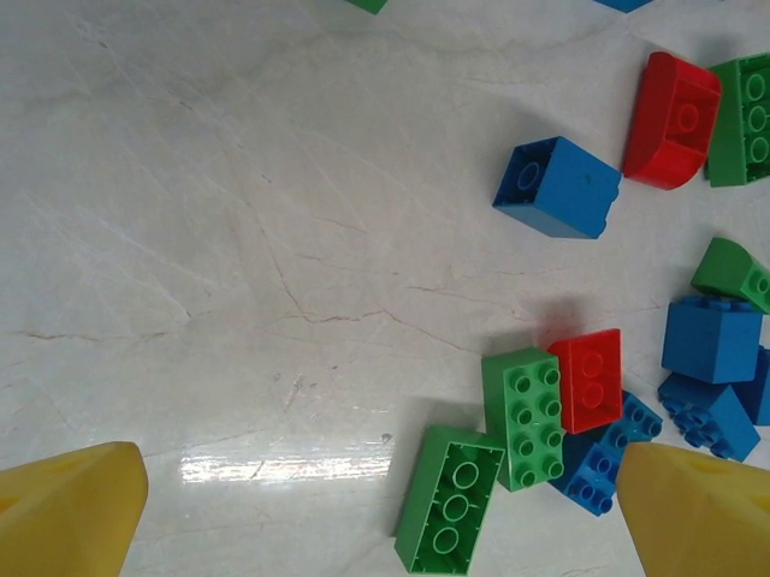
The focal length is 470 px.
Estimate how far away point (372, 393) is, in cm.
21.7
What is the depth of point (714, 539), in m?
0.07
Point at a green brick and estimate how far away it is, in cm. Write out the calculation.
Position in the image: (458, 465)
Edge pixels: (409, 492), (484, 514)
Size in the image = sqrt((484 - 409)^2 + (514 - 492)^2) = 78 px
True size: about 3.6 cm
Distance = focal length * true size / size in the image = 470 * 3.6 / 78 = 21.7 cm
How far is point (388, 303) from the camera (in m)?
0.21
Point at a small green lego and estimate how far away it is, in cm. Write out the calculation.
Position in the image: (728, 271)
Edge pixels: (730, 296), (746, 251)
Size in the image = sqrt((746 - 730)^2 + (296 - 251)^2) = 48 px
True size: about 2.6 cm
Distance = focal length * true size / size in the image = 470 * 2.6 / 48 = 25.5 cm
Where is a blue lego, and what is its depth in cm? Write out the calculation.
Position in the image: (557, 189)
Edge pixels: (508, 167), (609, 207)
Size in the image = sqrt((609 - 508)^2 + (207 - 167)^2) = 109 px
True size: about 4.8 cm
Distance = focal length * true size / size in the image = 470 * 4.8 / 109 = 20.7 cm
